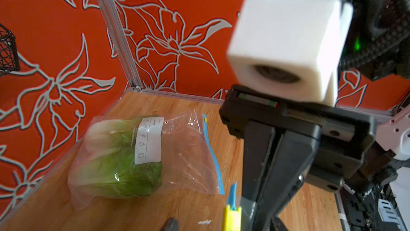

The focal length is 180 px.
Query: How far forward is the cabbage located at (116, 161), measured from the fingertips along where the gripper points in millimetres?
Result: Looks like 237 millimeters.
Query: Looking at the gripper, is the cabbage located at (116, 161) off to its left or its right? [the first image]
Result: From what I can see, left.
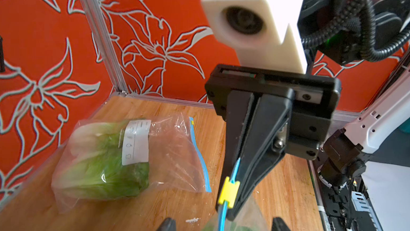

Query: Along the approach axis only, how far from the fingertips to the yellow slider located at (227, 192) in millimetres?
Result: Something like 16 millimeters.
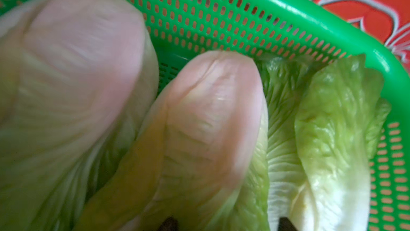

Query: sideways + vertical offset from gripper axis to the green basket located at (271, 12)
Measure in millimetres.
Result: The move is 40 millimeters to the right and 100 millimeters up.
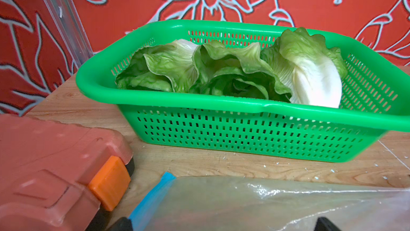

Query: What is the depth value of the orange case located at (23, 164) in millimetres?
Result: Its depth is about 148 millimeters.
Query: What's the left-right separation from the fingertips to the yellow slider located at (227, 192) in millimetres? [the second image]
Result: Best guess: 1 millimeter to the right.
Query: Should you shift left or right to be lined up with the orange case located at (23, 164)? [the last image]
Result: It's left for the orange case located at (23, 164).
